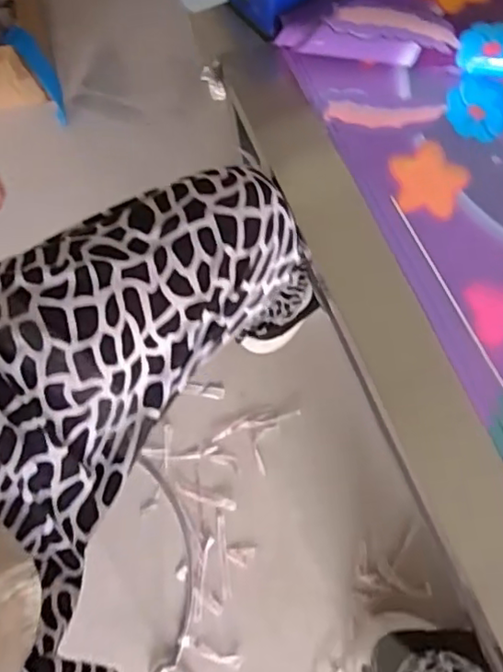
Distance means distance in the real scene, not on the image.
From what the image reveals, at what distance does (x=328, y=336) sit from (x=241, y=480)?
21.3 cm

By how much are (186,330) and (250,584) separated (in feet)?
1.734

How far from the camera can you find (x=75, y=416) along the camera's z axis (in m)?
0.401

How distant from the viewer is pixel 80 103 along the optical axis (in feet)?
3.153

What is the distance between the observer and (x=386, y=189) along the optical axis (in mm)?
435

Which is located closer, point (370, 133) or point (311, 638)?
point (370, 133)

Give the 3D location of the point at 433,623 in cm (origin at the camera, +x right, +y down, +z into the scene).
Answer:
(22.0, 31.1, 80.8)

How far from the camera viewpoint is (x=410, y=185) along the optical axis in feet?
1.431

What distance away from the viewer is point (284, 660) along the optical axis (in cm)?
83.7

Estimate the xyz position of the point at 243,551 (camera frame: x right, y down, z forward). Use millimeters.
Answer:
(-1, 241, 854)

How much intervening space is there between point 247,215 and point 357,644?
0.612 meters

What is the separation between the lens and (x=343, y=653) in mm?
829

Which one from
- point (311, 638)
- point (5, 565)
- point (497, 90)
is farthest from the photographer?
point (311, 638)

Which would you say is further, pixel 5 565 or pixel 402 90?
pixel 402 90

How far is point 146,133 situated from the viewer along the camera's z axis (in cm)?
97.1

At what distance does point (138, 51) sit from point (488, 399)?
0.829 metres

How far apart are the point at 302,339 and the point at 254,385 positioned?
0.296ft

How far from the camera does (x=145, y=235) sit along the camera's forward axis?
15.59 inches

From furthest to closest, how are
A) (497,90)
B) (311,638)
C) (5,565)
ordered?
(311,638) > (497,90) > (5,565)

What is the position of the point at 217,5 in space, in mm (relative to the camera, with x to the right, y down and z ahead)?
(-31, -291, 478)

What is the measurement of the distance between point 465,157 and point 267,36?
193mm

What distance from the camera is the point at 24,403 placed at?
0.379m
